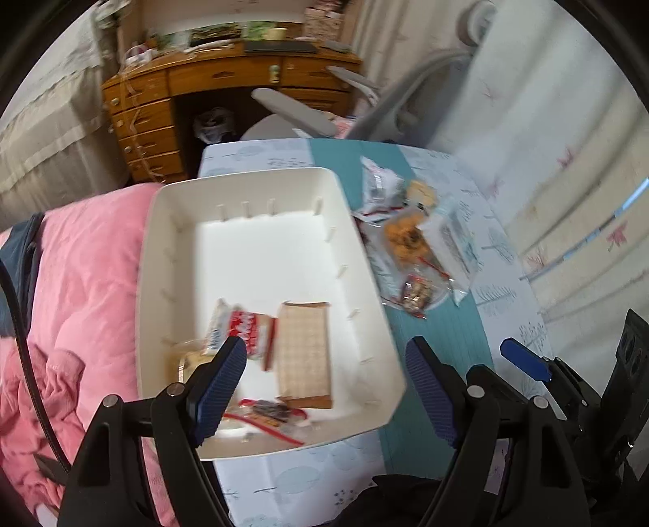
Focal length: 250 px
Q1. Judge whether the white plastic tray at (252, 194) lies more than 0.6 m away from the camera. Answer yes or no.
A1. no

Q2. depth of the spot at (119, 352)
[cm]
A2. 33.8

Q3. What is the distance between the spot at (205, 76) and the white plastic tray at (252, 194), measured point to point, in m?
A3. 0.879

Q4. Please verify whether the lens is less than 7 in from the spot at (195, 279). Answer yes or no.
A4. no

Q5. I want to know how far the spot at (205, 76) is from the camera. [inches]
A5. 27.4

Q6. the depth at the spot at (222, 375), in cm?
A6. 8.5

